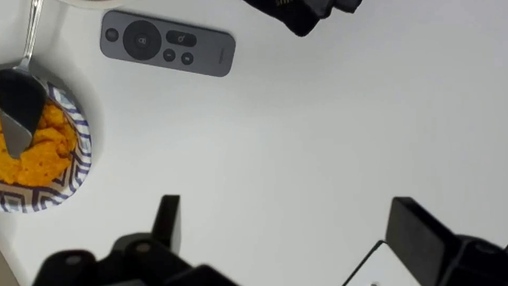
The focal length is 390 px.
Please work out how wide the remote at (207, 63) is.
About 5 cm.
The remote at (207, 63) — real length?
14 cm end to end.
If you stretched a string from the serving utensil at (21, 99) straight to the remote at (207, 63), how long would it be?
They're about 19 cm apart.
